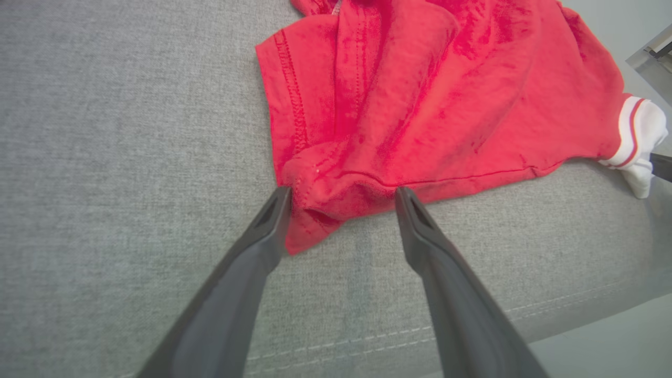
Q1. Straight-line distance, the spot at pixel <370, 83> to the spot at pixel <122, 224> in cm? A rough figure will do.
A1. approximately 13cm

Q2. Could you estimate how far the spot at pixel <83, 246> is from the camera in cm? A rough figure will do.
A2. approximately 9cm

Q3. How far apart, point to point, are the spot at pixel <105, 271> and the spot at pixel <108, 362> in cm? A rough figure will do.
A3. approximately 3cm

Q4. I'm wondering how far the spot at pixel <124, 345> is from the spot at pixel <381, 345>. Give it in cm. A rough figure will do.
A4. approximately 10cm

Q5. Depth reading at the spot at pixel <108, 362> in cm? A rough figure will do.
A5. approximately 8cm

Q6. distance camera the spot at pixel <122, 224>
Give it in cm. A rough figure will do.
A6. approximately 10cm

